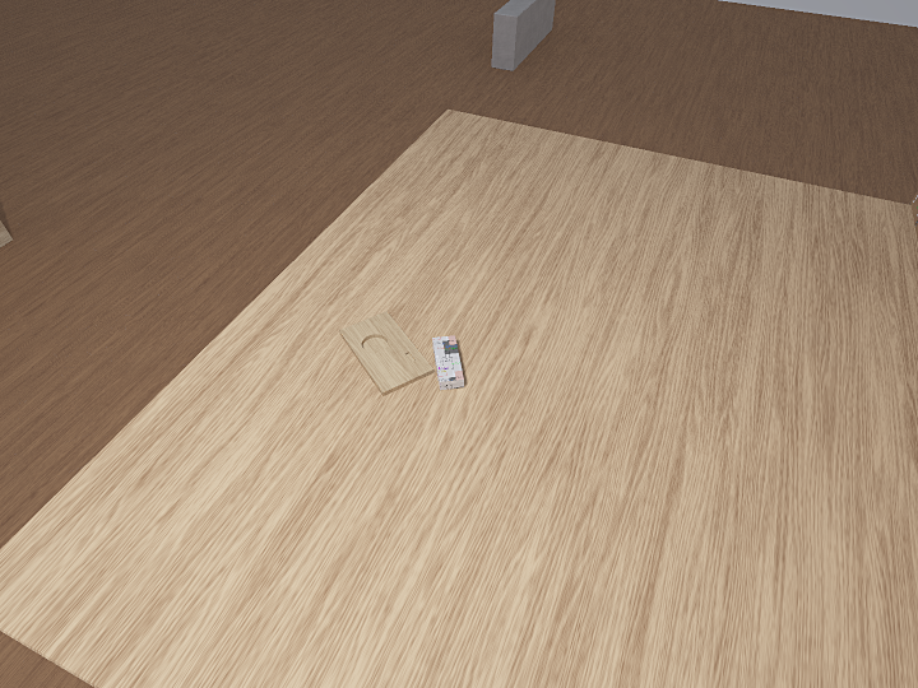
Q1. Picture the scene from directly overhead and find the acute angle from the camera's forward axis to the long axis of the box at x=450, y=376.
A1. 9 deg

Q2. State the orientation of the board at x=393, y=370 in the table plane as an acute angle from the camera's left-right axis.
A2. 58 deg

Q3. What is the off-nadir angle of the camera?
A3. 44 deg

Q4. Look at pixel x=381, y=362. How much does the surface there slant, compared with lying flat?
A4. 0 deg

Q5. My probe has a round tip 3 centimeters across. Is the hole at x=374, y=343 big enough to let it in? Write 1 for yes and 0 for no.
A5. 1

